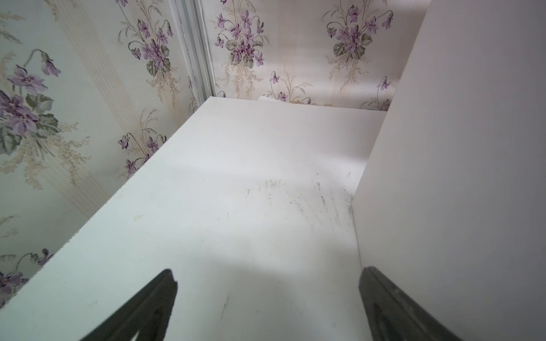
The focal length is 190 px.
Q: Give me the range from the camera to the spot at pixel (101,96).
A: 26.6 centimeters
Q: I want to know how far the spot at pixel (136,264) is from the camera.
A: 18.5 centimeters
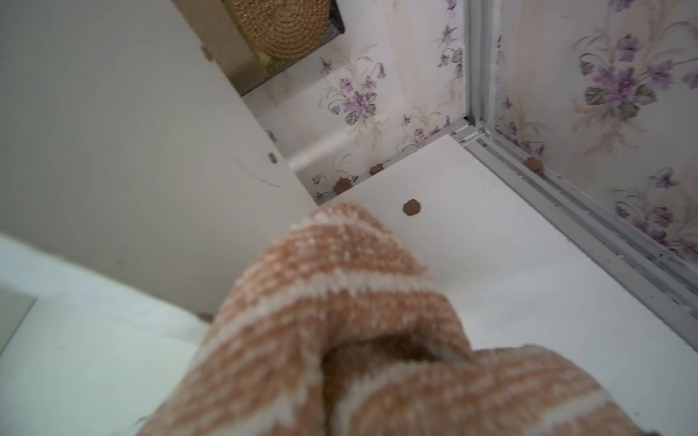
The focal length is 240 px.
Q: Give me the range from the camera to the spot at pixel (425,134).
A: 52.4 centimeters
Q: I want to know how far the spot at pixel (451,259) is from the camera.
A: 33.9 centimeters
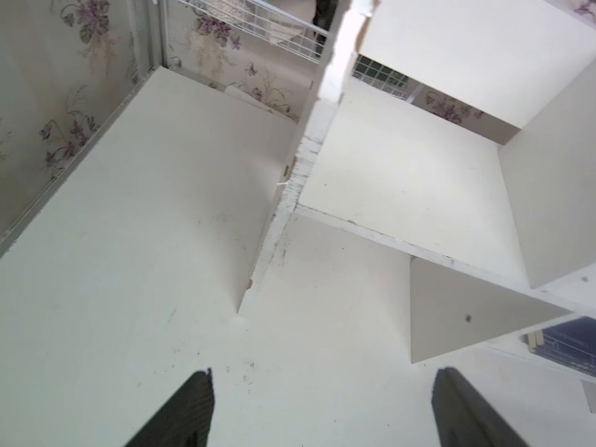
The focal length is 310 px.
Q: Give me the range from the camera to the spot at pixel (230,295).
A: 41.5 centimeters
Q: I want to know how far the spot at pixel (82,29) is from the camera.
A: 43.4 centimeters
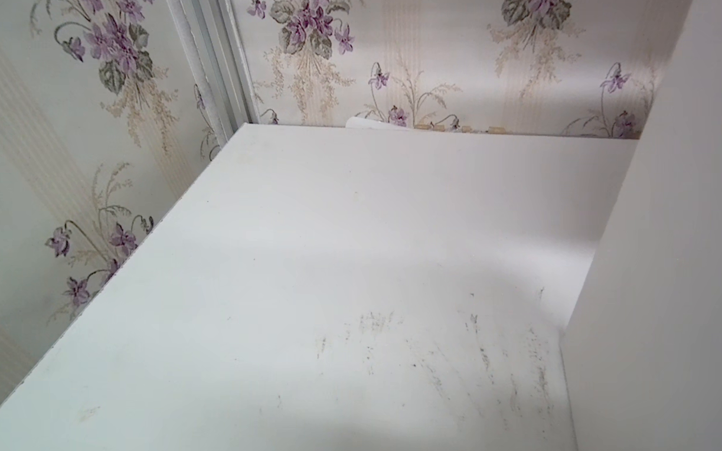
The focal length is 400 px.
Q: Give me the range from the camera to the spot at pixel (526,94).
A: 40.8 centimeters
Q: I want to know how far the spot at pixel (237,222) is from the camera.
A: 33.3 centimeters
